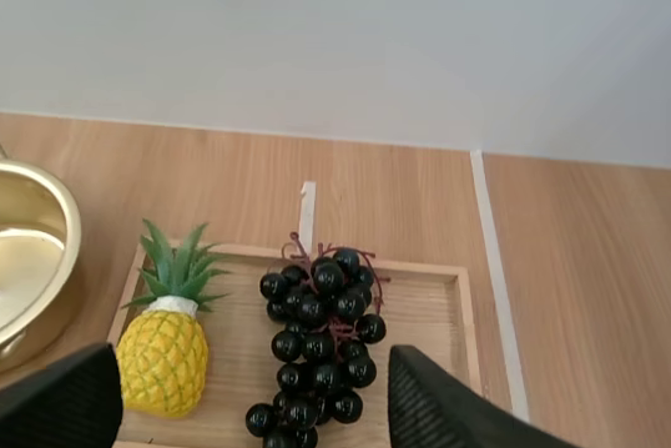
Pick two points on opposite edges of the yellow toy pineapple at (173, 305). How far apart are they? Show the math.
Actual size: about 12.2 cm
Edges: (150, 412), (189, 234)
Size in pixels = sqrt((189 - 150)^2 + (412 - 234)^2) = 182 px
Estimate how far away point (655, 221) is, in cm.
44.8
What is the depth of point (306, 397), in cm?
30.2
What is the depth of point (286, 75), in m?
0.43
